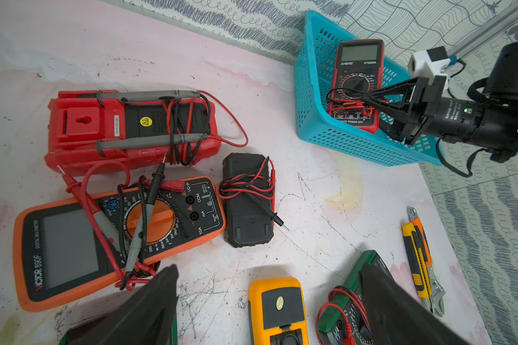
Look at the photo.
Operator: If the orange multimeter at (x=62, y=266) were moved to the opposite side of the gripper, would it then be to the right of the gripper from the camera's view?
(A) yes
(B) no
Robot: A
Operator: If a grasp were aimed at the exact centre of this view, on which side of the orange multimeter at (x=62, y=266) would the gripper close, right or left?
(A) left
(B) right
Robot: B
